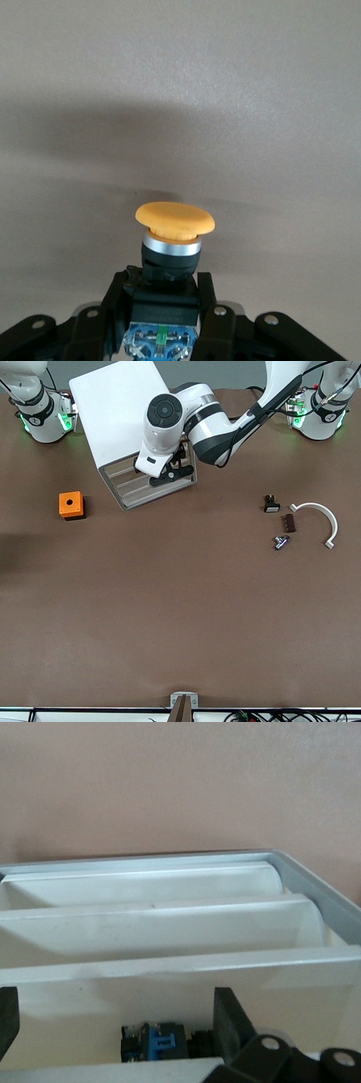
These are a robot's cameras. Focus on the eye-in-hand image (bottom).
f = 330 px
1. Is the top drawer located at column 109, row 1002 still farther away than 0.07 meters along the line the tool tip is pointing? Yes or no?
No
